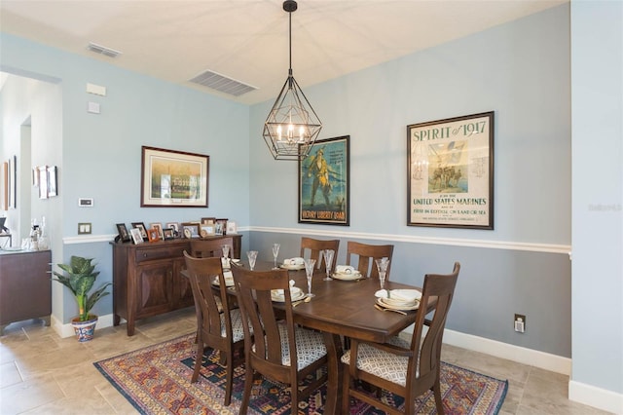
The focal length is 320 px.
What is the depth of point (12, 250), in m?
3.703
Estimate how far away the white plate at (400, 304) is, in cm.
182.4
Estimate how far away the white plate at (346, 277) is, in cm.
253.5
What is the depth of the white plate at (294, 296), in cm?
198.2
